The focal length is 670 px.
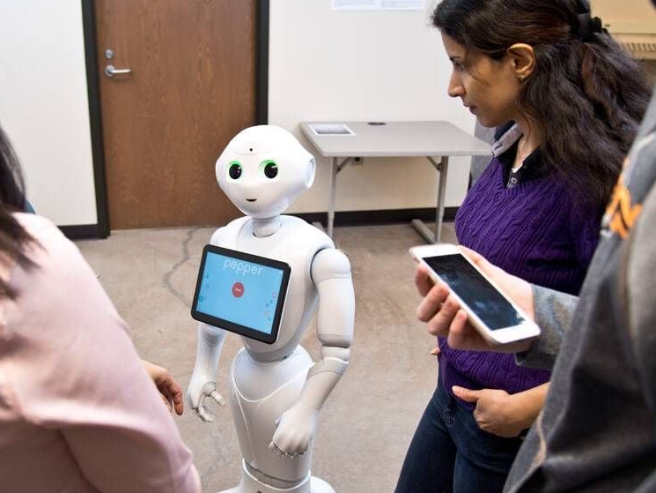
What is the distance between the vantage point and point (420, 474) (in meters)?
1.33

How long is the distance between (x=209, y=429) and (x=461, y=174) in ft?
9.18

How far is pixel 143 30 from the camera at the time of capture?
3853 mm

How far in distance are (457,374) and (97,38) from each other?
3337 mm

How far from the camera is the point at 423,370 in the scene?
2.83 metres

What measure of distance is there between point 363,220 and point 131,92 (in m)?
1.69

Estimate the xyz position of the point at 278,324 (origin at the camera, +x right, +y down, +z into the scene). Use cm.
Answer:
(-11, 17, 145)

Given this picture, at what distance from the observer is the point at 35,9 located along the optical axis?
11.8ft

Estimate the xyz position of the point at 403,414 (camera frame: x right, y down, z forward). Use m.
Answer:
(0.28, 0.63, 2.52)

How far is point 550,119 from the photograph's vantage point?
1094 mm

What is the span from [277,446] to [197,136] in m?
2.94

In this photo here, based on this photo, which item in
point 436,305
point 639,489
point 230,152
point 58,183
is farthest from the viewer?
point 58,183

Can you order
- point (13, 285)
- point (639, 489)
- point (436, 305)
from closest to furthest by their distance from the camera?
point (639, 489) → point (13, 285) → point (436, 305)

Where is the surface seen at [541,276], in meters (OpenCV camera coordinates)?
(0.33, 0.05, 1.08)

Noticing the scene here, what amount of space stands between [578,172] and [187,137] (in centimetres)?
334

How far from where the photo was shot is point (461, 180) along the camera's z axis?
4.57 meters

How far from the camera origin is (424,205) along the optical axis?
4.56 metres

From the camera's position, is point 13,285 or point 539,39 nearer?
point 13,285

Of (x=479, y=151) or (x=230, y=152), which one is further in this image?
(x=479, y=151)

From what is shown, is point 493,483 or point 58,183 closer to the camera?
point 493,483

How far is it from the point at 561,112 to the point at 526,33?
15 cm

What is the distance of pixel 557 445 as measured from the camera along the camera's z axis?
542 mm

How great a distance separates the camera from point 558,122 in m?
1.08
